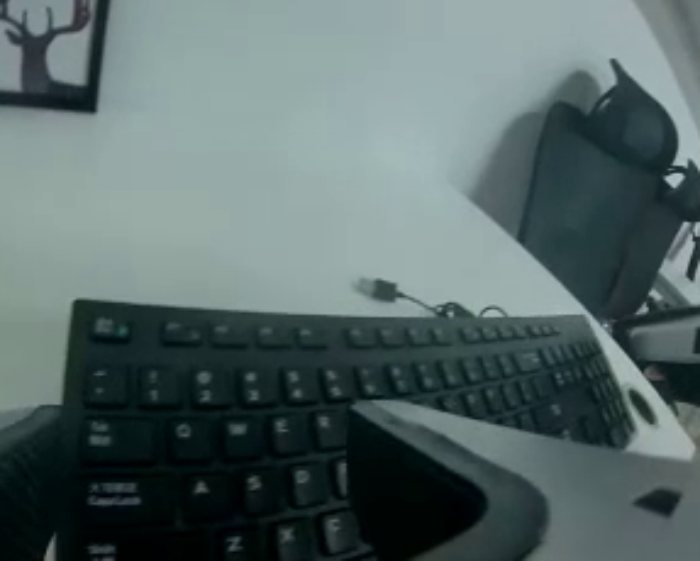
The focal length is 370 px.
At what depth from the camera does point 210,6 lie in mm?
343

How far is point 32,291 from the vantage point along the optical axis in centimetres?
14.8

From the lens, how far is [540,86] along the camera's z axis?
71.4cm

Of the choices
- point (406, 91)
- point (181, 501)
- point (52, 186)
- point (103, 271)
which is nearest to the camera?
point (181, 501)

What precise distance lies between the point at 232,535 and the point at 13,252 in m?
0.192

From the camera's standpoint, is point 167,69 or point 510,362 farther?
point 167,69

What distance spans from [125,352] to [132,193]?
0.665ft

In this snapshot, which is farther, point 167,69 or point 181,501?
point 167,69

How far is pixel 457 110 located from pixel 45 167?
2.148 feet

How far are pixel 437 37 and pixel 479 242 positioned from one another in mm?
320

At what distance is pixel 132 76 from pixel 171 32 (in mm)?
74

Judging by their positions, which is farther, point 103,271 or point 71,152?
point 71,152

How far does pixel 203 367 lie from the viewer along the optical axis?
0.369ft

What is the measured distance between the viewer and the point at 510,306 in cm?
42.2

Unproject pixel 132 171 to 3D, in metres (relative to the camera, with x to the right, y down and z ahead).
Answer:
(-0.186, -0.095, 0.273)

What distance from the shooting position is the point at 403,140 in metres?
0.634

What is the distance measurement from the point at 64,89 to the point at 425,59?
20.74 inches

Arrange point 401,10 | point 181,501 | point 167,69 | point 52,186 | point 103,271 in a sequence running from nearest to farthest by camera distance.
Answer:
point 181,501, point 103,271, point 52,186, point 167,69, point 401,10

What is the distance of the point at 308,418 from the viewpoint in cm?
12.5

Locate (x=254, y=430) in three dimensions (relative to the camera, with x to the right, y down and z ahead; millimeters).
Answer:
(-28, 49, 113)

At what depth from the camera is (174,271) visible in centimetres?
21.3

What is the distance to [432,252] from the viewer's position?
0.428 m

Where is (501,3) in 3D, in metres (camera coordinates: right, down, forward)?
(0.289, -0.442, 0.542)
